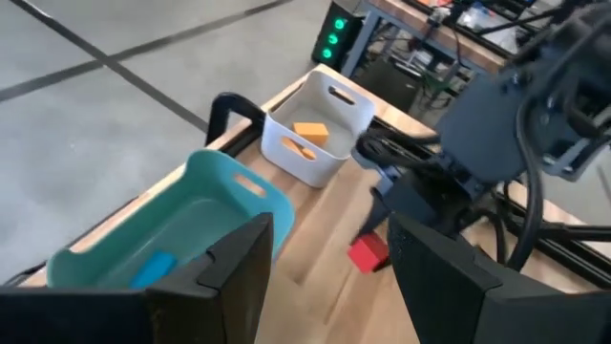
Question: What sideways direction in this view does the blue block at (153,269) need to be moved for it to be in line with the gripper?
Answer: Right

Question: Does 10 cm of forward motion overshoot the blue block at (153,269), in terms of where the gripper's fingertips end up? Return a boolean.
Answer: False

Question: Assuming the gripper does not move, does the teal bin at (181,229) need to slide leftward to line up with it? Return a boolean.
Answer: False

